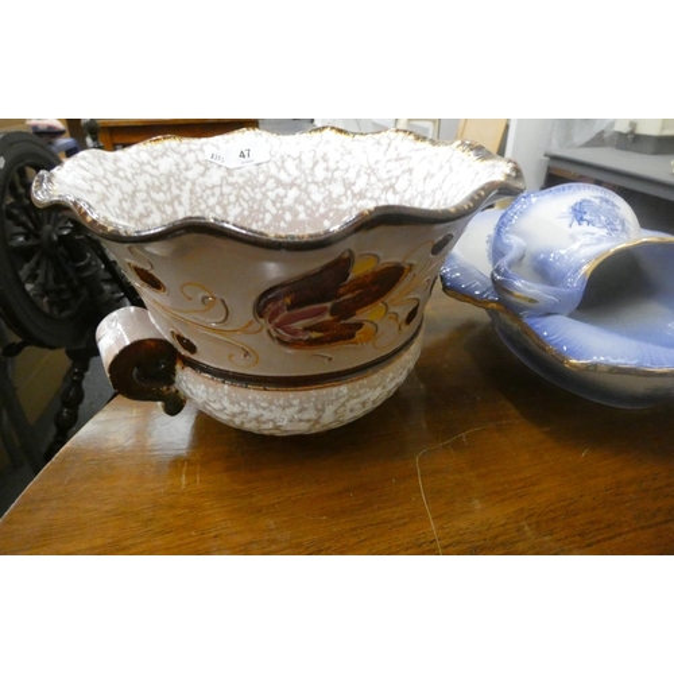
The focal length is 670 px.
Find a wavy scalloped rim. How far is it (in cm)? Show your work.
Position in the image: (328, 232)
Endpoints: (37, 200), (522, 184)
Size in the image = √((522 − 37)² + (200 − 184)²) = 485 px
Real size ≈ 28.3 cm
Distance from the camera = focal length × real size / size in the image = 670 × 28.3 / 485 = 39.1 cm
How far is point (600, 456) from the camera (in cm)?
50.0
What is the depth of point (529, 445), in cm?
51.1
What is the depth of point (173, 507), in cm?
46.5
